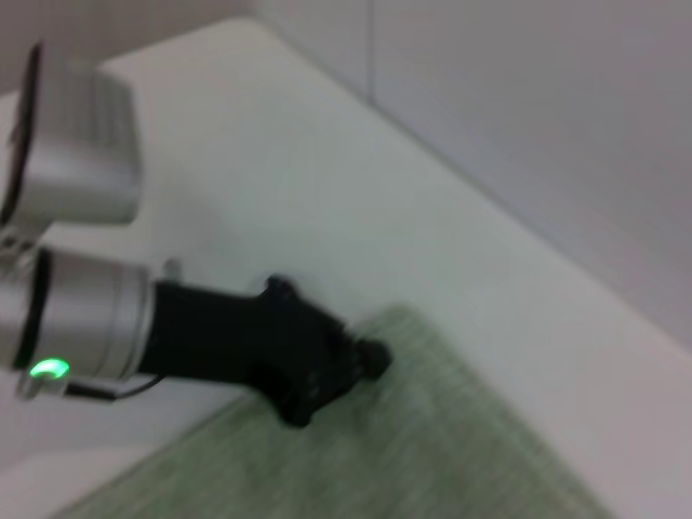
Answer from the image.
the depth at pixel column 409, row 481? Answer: 347 millimetres
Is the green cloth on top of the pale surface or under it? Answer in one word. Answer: On
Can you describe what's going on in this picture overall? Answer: A silver and black robot arm reaches in from the left over a pale surface. Its black end is at the corner of a green cloth, and a plain light-colored wall or panel runs along the upper right. The image is rather blurry.
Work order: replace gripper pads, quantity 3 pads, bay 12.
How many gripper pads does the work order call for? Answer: The work order calls for 3 pads.
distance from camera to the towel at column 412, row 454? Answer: 357 millimetres
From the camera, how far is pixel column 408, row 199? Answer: 500 millimetres
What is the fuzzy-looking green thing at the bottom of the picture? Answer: It is a green cloth that looks like a towel.
